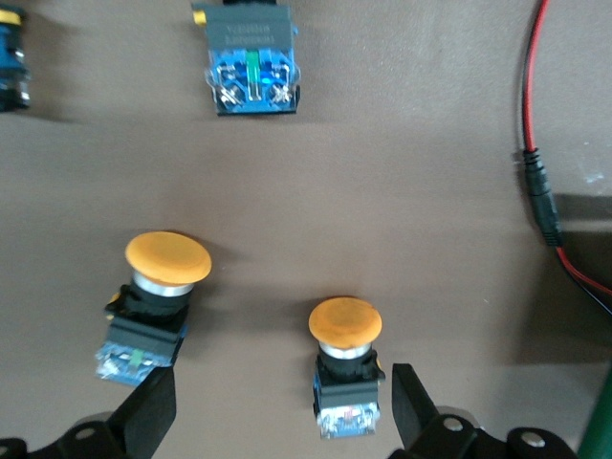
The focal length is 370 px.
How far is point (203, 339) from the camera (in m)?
0.22
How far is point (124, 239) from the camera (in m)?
0.19
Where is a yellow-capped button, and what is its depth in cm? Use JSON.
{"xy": [345, 322], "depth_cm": 19.5}
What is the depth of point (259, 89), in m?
0.15
